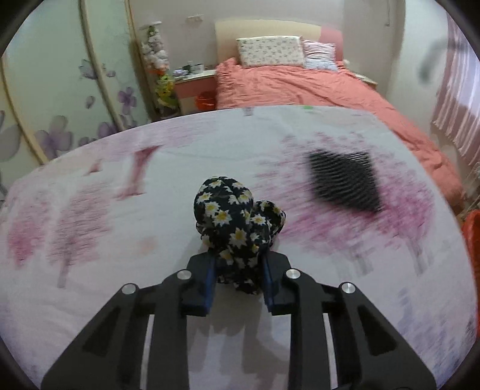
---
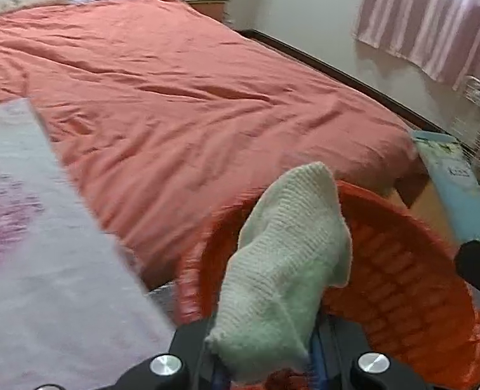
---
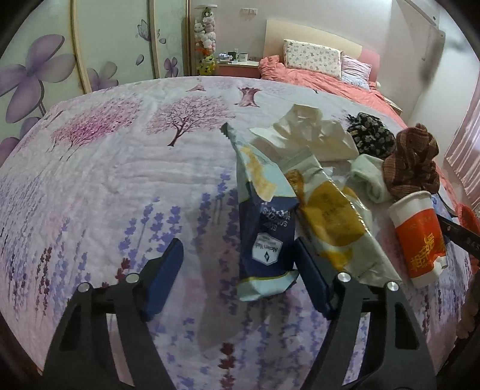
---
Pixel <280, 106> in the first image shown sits 28.3cm from the camera.
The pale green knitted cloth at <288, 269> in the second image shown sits 9.8cm from the camera.
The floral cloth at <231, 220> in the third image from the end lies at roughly 9.4cm from the camera.
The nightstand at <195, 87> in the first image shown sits 151.5cm from the camera.
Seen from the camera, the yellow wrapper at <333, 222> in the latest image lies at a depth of 12.4cm.
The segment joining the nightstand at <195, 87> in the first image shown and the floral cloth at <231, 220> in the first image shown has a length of 181.8cm.
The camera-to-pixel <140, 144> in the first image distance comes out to 24.1cm.
